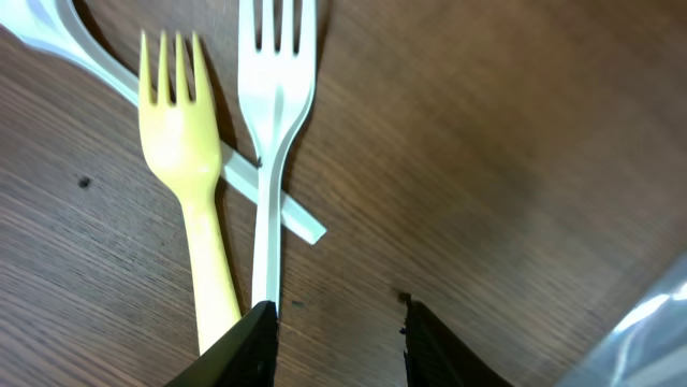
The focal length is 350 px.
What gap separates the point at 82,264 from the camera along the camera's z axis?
0.142 meters

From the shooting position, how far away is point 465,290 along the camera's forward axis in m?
0.149

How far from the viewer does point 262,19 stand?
0.120 meters

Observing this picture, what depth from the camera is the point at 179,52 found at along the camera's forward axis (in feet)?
0.393

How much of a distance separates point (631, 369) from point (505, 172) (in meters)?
0.116

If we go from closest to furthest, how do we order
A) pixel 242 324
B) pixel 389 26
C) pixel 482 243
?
pixel 242 324
pixel 389 26
pixel 482 243

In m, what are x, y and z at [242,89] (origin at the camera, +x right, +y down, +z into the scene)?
(-0.036, -0.037, 0.123)

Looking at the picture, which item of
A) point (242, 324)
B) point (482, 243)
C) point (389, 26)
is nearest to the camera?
point (242, 324)

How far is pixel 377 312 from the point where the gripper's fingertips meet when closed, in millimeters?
60

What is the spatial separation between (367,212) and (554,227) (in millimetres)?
78

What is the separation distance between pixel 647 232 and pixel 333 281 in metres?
0.133

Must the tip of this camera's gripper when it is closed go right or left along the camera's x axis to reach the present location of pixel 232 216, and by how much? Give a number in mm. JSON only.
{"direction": "left", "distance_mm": 44}

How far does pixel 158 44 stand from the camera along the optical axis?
0.405ft

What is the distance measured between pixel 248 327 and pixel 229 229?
71mm

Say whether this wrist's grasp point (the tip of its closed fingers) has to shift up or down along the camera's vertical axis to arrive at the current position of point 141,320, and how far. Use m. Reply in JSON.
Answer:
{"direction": "down", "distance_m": 0.021}

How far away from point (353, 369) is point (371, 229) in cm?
6.8

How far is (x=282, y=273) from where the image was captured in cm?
14.5

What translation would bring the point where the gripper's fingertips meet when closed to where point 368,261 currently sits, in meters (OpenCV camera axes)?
(0.011, -0.006, 0.049)

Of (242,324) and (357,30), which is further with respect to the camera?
(357,30)

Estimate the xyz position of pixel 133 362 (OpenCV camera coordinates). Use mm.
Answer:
(-95, 75, 154)

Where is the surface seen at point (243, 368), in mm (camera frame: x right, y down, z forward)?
(-20, 33, 66)

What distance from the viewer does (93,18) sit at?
12.1cm

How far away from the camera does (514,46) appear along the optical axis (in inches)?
4.91

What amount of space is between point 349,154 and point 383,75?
3.1 cm

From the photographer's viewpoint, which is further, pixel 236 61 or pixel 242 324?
pixel 236 61

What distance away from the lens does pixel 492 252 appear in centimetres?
14.5

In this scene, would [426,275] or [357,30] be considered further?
[426,275]
